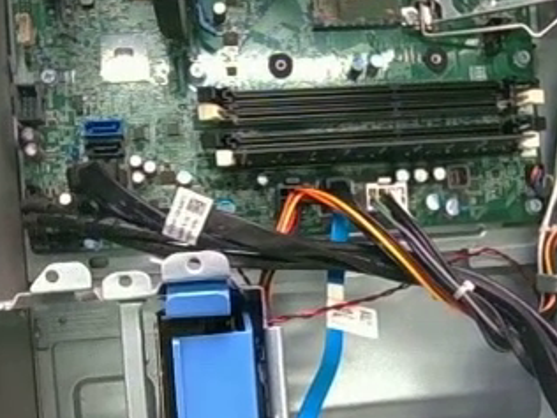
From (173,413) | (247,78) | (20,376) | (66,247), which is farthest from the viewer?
(247,78)

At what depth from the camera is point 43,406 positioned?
321 millimetres

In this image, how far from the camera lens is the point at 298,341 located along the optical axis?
1.117ft

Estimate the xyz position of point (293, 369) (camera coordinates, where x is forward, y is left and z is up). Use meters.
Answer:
(0.339, -0.007, -0.079)

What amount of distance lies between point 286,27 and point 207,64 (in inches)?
1.64

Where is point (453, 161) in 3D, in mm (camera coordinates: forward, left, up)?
(337, -84, 22)

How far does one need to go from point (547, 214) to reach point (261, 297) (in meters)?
0.189

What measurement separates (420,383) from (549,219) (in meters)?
0.101

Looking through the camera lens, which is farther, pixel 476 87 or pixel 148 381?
pixel 476 87

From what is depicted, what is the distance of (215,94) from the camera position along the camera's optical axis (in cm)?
31.8

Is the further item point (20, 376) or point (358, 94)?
point (358, 94)

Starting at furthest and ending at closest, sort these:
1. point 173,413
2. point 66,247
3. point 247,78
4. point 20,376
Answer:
1. point 247,78
2. point 66,247
3. point 20,376
4. point 173,413

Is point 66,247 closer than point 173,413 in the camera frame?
No

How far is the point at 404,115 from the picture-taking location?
0.332 metres

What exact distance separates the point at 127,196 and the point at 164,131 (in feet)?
0.238

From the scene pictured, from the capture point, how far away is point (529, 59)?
0.346 meters

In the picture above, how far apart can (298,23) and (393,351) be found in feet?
0.542

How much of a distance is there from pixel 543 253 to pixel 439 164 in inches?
2.51

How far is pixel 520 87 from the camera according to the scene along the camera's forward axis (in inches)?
13.02

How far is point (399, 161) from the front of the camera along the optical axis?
1.080 feet

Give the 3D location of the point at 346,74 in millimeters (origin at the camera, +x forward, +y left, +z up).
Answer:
(339, -32, 63)

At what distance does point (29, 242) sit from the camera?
1.025 ft

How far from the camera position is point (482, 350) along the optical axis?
34.9 centimetres
